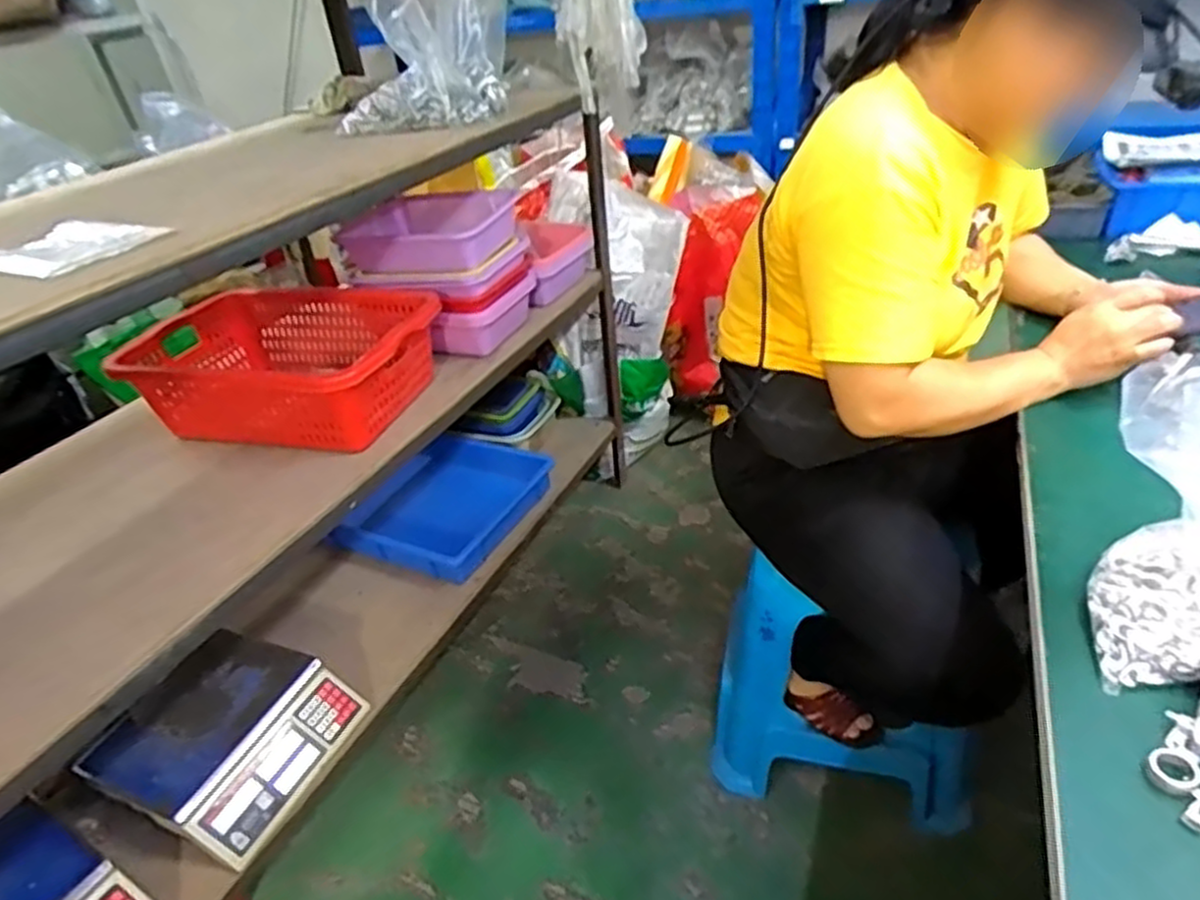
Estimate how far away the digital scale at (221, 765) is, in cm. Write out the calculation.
Endpoints: (307, 654), (159, 825)
Real size ≈ 34.7 cm
Size in the image = sqrt((307 - 159)^2 + (825 - 654)^2) = 226 px
Focal length ≈ 720 px
Distance from the camera = focal length * real size / size in the image = 720 * 34.7 / 226 = 110.5 cm
